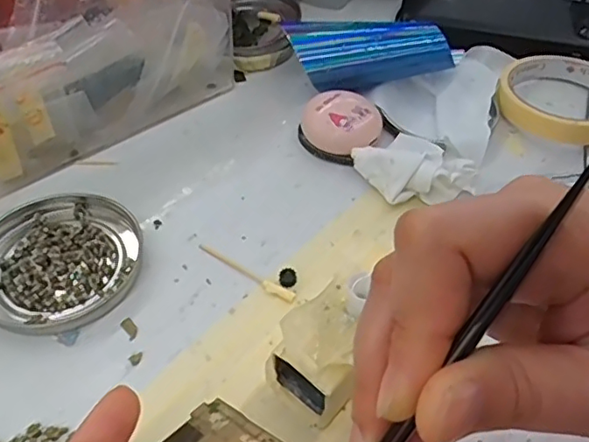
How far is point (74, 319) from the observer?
27.8cm

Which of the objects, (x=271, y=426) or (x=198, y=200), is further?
(x=198, y=200)

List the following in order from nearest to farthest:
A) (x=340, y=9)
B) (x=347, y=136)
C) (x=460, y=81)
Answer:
(x=347, y=136) < (x=460, y=81) < (x=340, y=9)

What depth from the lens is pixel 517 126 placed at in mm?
372

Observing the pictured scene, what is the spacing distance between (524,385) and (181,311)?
18.8 centimetres

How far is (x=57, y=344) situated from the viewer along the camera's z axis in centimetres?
27.0

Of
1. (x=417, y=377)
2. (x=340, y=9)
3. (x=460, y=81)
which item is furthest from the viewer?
(x=340, y=9)

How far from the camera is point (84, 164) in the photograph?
348 millimetres

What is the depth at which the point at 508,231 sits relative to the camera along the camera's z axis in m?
0.12

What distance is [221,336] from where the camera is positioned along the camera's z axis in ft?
0.90

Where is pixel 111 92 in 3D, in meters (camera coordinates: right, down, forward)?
(-0.106, -0.075, 0.345)

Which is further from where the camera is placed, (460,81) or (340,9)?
(340,9)

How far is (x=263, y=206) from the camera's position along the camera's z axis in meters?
0.33

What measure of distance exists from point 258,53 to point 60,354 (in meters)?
0.24

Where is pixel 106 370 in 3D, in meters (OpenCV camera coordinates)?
(-0.082, 0.066, 0.262)

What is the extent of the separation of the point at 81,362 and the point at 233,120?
0.18 m

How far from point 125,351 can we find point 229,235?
80 millimetres

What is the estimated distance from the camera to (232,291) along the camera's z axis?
0.29 metres

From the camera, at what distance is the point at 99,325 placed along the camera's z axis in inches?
10.89

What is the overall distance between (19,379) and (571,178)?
311 mm

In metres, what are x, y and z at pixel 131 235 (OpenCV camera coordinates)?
(-0.084, 0.007, 0.307)

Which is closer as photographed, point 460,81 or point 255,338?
point 255,338

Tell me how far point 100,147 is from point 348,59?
6.35 inches
